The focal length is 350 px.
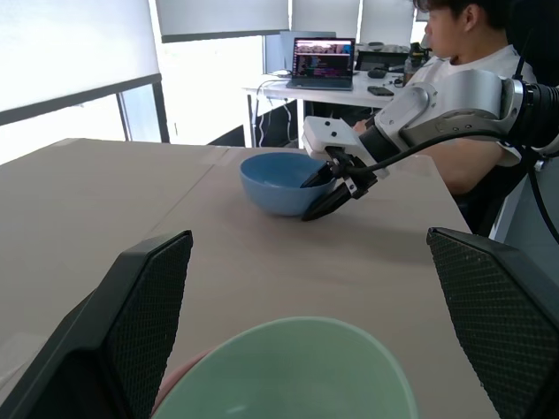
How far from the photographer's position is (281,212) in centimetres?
44.5

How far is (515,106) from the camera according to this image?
32.3 centimetres

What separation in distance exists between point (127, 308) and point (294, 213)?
38.3cm

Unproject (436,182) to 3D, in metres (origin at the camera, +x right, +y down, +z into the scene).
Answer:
(0.253, -0.044, 0.560)

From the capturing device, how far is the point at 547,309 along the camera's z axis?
60mm

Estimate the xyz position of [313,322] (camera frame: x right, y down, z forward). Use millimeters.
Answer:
(20, 66, 202)

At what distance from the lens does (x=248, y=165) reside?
0.504 meters

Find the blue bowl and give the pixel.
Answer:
(279, 182)

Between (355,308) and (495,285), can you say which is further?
(355,308)

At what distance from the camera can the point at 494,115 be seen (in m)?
0.322

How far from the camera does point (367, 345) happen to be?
0.607 feet

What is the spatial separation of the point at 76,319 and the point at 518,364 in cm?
8.2

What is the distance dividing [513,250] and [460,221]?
1.369ft

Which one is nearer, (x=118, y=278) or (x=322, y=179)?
(x=118, y=278)

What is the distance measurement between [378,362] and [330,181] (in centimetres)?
27.7

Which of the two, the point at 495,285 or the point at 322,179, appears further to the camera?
the point at 322,179

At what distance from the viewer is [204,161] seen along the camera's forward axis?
66.2 cm

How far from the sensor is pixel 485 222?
85.2 cm
